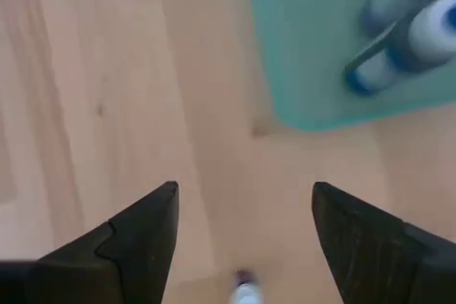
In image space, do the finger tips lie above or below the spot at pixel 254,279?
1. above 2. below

1.

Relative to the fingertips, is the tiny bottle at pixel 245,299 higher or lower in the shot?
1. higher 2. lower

2.

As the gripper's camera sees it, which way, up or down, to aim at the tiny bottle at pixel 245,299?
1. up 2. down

2.

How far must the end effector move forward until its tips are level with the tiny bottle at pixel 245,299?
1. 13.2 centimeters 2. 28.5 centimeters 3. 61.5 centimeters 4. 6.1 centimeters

4.

